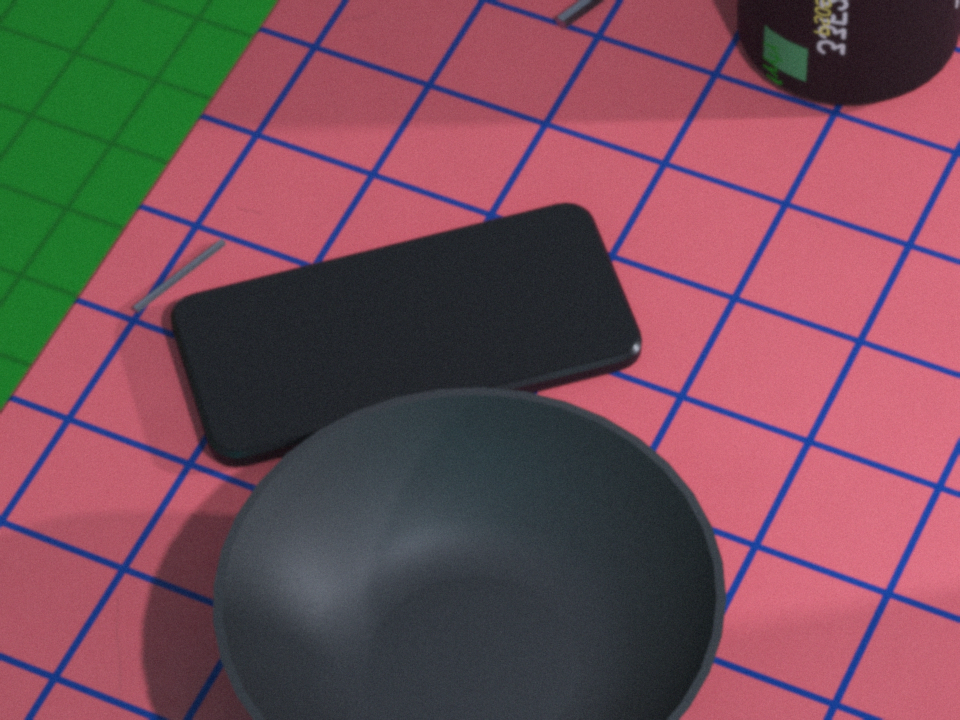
| distance from pixel <724, 693> to the phone seen at <403, 328> (feet) | 0.6 |
| the phone seen at <403, 328> depth value (feet) | 4.1 |
| viewer distance to pixel <724, 693> (feet) | 3.8 |
